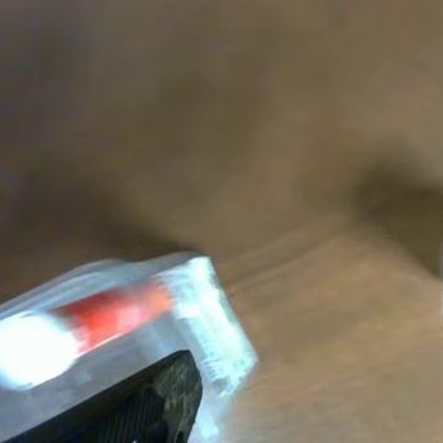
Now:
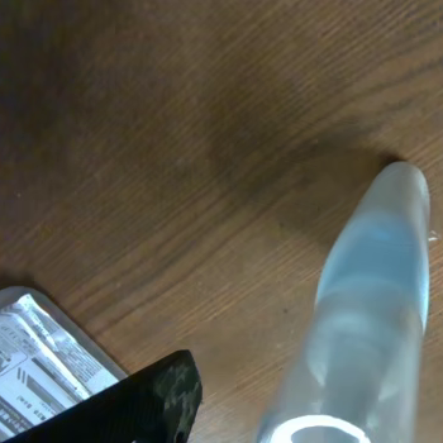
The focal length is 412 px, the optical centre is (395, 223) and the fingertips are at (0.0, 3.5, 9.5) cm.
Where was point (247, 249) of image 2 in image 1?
[359, 252]
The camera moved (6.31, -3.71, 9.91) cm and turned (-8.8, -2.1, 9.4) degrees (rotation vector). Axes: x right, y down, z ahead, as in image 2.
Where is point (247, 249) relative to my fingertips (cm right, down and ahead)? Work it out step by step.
Same point in image 1: (359, 252)
Lens distortion: small
With the camera's turn undone = (359, 252) rotated by (8.8, 2.1, -9.4) degrees = (374, 193)
Disparity in x = 374 - 247 = 127 px
Pixels from centre = 374 - 395 = -21 px
Depth = (focal length * move right - pixels from centre * move ahead) / disparity = (412 * 6.31 - (-21) * 9.91) / 127 = (2599.72 - (-208.11)) / 127 = 2807.83 / 127 = 22.1 cm
Right of the camera = (x - centre x) * depth / focal length = (247 - 395) * 22.1 / 412 = -7.9 cm
Down from the camera = (y - centre y) * depth / focal length = (249 - 223) * 22.1 / 412 = 1.4 cm
Offset = (right, down, depth) - fingertips = (-7.9, 1.4, 22.1) - (0.0, 3.5, 9.5) = (-7.9, -2.1, 12.6) cm
Between the fingers? no
